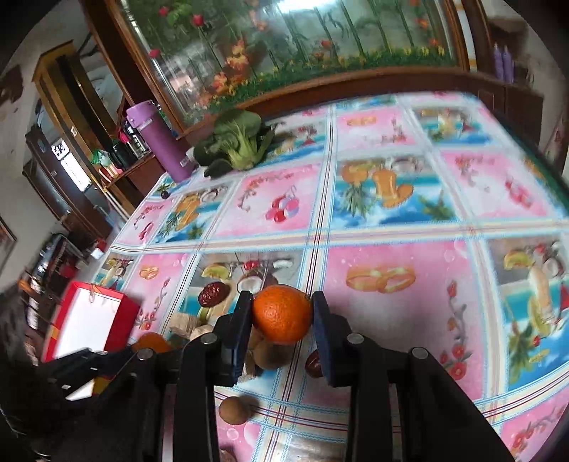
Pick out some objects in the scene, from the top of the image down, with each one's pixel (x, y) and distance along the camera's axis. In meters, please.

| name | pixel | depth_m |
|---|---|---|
| purple thermos bottle | [144, 117] | 0.346 |
| green leafy vegetable | [239, 140] | 0.322 |
| dried red date | [213, 293] | 0.185 |
| dried red date | [312, 365] | 0.123 |

